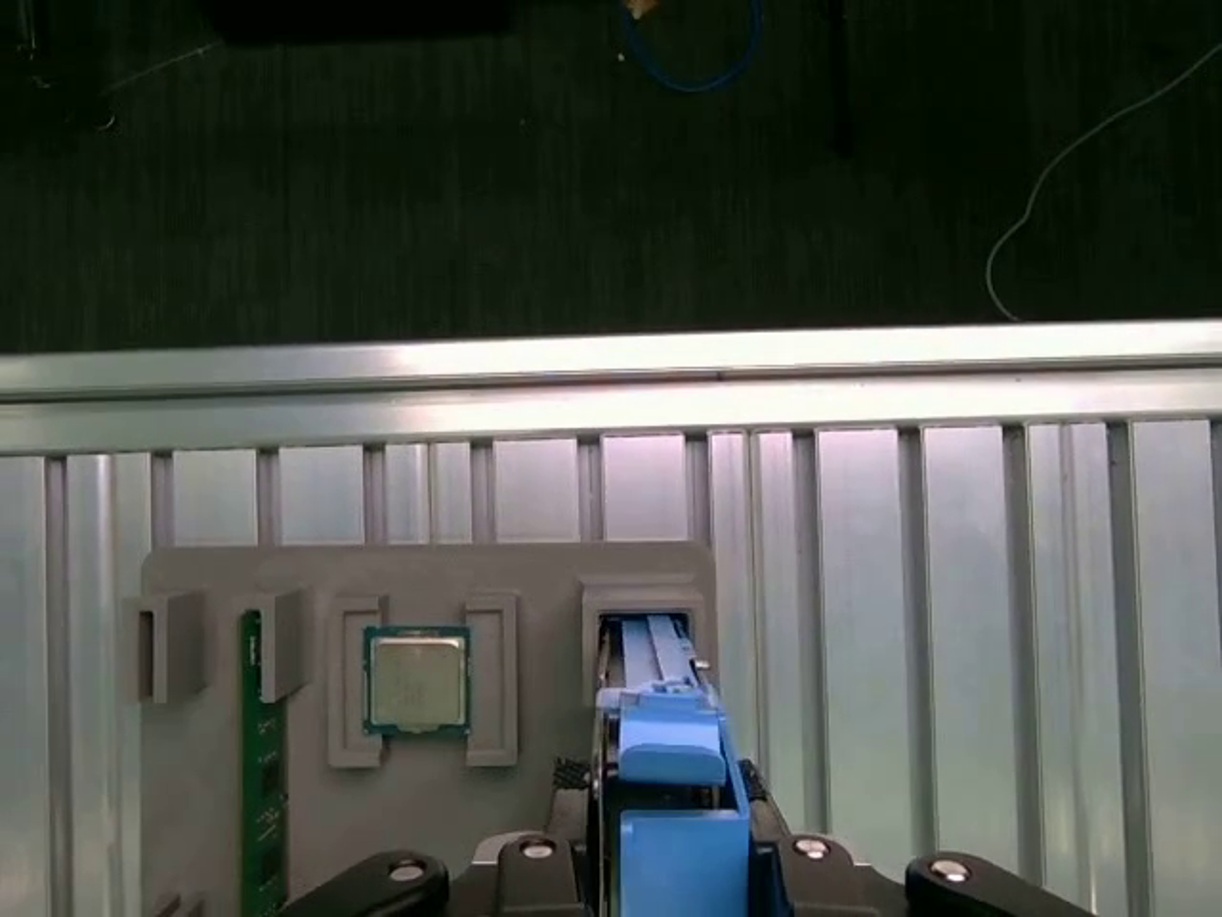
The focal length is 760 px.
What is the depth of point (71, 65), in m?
1.09
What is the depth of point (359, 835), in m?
0.27
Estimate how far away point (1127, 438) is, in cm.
28.3
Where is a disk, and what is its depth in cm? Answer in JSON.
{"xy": [674, 803], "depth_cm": 12.7}
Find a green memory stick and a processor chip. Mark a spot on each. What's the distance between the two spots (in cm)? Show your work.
Green memory stick: at (251, 767), depth ~ 24.7 cm
Processor chip: at (417, 682), depth ~ 25.7 cm
Difference in the image plane ~ 5.9 cm
Depth difference = 25.7 - 24.7 = 1.0 cm
Distance = sqrt(difference in the image plane**2 + depth difference**2) = sqrt(5.9**2 + 1.0**2) = 6.0 cm
